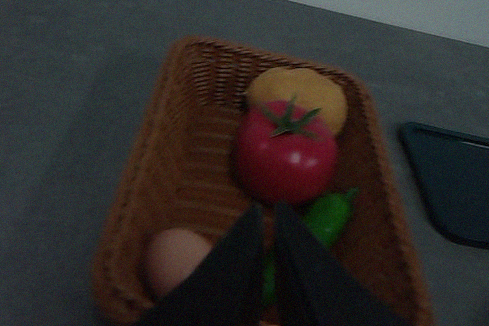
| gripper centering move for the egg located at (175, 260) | 5.6 centimetres left and 11.9 centimetres down |
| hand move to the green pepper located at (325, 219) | 4.0 centimetres right, 13.5 centimetres down and 19.7 centimetres forward |
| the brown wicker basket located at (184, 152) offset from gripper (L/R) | 7.2 centimetres left |
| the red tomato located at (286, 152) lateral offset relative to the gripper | 1.1 centimetres right |
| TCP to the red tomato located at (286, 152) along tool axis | 21.4 centimetres |
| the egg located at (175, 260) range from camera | 28.9 centimetres |
